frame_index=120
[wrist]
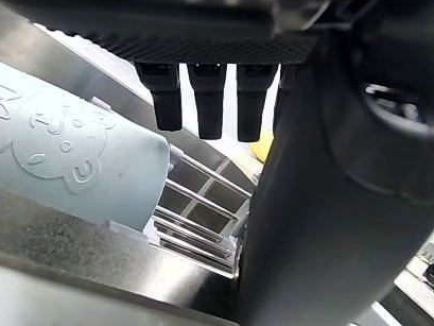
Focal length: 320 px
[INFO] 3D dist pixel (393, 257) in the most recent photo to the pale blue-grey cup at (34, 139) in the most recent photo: 129 mm
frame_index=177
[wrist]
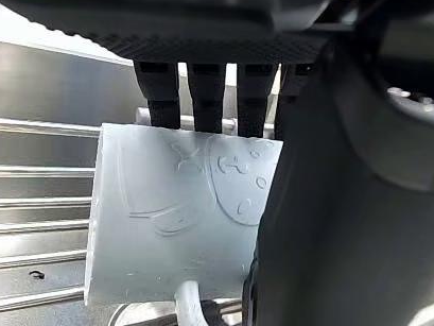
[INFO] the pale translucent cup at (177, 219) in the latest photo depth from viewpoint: 105 mm
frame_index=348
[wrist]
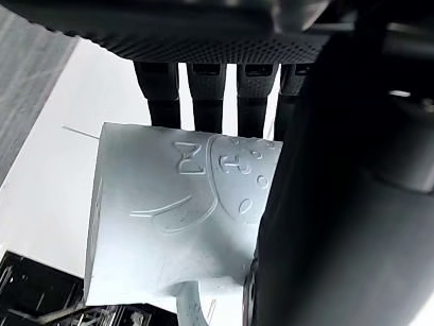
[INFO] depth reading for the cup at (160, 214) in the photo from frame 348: 104 mm
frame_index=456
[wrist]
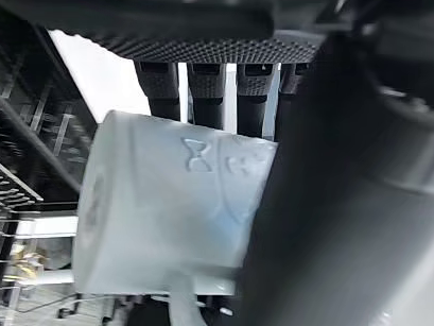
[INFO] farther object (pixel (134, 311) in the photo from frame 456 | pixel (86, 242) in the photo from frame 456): Pixel (134, 311) in the photo from frame 456
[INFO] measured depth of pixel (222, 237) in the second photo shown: 108 mm
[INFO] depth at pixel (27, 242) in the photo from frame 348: 1034 mm
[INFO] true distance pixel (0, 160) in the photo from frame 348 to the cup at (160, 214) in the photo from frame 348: 1149 mm
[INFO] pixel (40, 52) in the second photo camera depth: 310 mm
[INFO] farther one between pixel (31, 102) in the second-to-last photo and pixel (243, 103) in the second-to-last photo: Pixel (31, 102) in the second-to-last photo
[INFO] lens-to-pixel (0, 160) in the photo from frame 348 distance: 1037 mm
